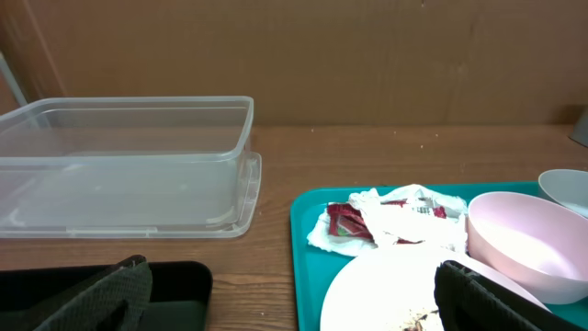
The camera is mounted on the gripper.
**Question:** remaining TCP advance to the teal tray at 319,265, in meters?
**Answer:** 0.156

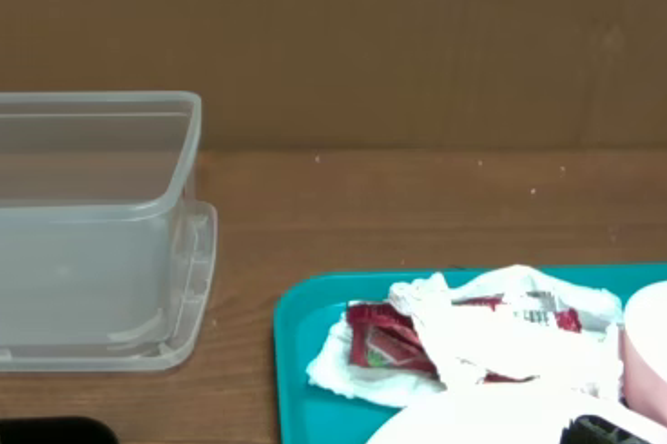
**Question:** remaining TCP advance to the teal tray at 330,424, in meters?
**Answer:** 0.156

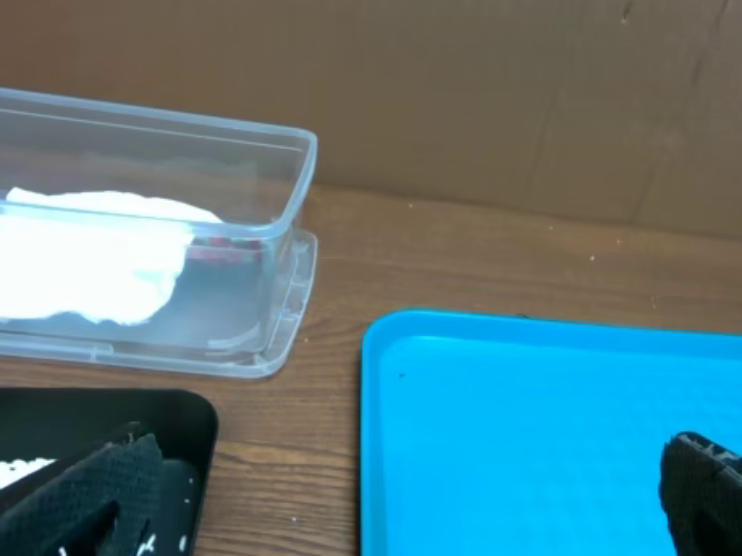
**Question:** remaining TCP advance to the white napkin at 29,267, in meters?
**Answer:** 0.199

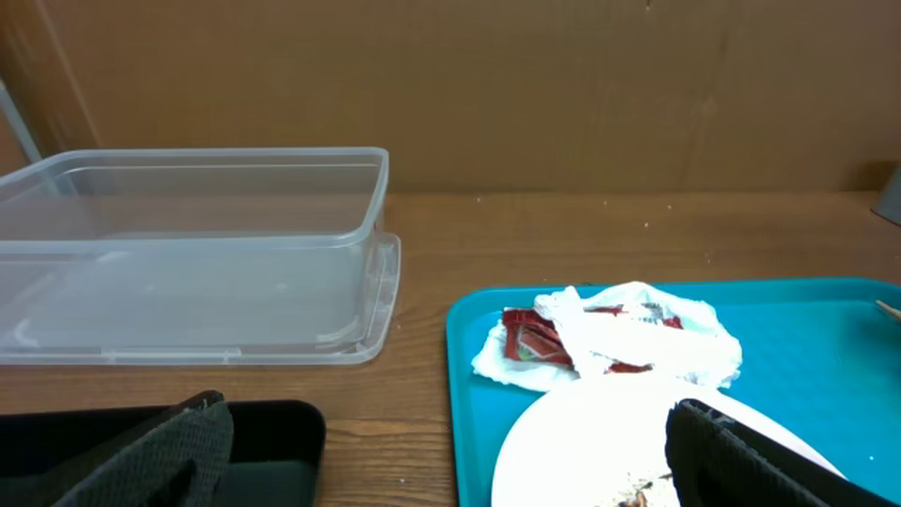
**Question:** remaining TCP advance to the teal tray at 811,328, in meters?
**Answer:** 0.236

